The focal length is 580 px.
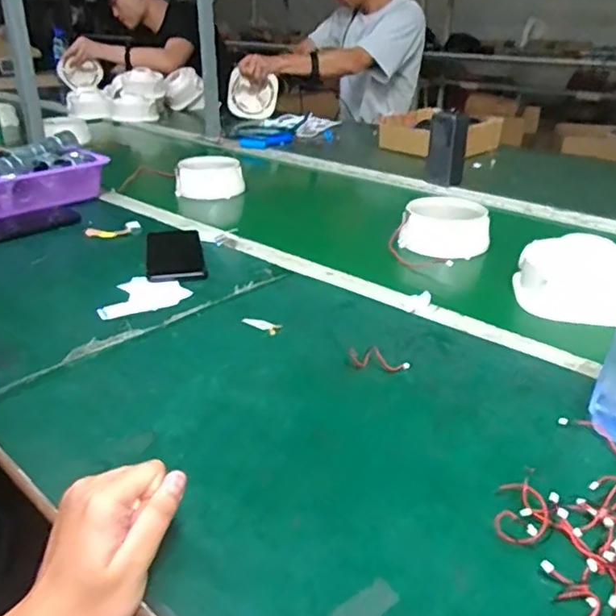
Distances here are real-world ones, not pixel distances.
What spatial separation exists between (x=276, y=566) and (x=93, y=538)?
10.9cm

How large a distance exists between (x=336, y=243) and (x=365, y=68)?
2.028 feet

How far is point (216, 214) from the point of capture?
1.047m

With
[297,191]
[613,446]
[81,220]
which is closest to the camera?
[613,446]

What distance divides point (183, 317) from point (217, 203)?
45.7 cm

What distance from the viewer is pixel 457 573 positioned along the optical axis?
0.343 meters

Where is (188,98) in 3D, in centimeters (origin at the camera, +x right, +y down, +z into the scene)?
(-39.3, -68.7, 189.1)

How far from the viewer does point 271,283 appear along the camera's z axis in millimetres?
716

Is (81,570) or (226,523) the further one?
(226,523)

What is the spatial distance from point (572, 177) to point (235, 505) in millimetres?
1001

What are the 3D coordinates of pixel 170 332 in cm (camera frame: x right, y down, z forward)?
(-14.4, 2.6, 60.3)

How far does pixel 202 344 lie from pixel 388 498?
263 mm

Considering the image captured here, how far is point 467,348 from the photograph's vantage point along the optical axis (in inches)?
22.55

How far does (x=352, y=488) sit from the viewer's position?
15.99 inches

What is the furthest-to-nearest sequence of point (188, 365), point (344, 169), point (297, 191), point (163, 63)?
1. point (163, 63)
2. point (297, 191)
3. point (344, 169)
4. point (188, 365)

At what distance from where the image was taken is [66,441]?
1.454 feet

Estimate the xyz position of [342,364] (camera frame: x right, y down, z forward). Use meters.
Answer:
(0.033, 0.055, 0.554)

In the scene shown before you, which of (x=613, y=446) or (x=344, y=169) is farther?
(x=344, y=169)

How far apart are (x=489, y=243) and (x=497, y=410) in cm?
39.8

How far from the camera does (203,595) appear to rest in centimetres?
32.8

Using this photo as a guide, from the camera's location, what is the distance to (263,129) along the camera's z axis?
1543 mm

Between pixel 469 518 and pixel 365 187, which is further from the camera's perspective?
pixel 365 187

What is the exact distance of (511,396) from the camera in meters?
0.503
